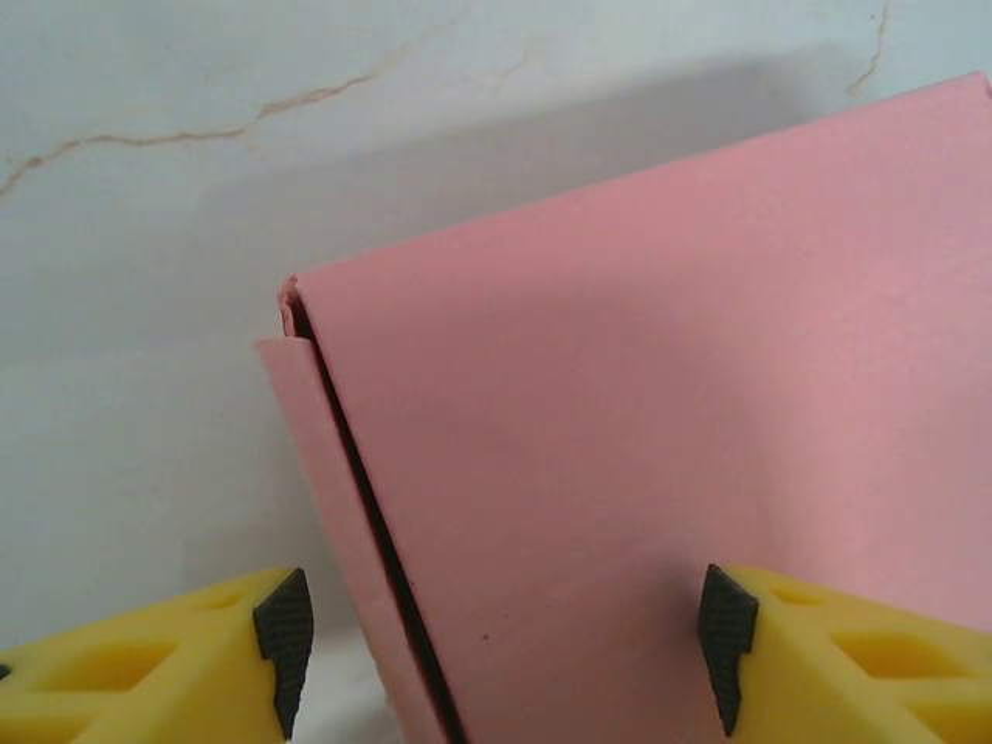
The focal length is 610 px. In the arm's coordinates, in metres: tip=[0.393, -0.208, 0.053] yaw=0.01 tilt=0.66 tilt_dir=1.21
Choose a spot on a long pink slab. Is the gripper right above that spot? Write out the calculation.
Long pink slab: at (625, 383)
Where the gripper would land: (507, 597)
Gap right in the image ≈ 0.018 m
Gap up in the image ≈ 0.033 m
Image right, in the arm's axes = (cos(yaw), sin(yaw)) = (cos(0.01), sin(0.01)) = (1.000, 0.010)
Image up, in the arm's axes = (-sin(yaw), cos(yaw)) = (-0.010, 1.000)
Move = gap right · image right + gap up · image up = 0.018 · (1.000, 0.010) + 0.033 · (-0.010, 1.000) = (0.018, 0.033) m
New position = tip + move = (0.393, -0.208) + (0.018, 0.033) = (0.411, -0.175) m
Distance to move = √(0.018² + 0.033²) = 0.038 m
Lined up (within 0.02 m)? 0.038 ≥ 0.02, so no
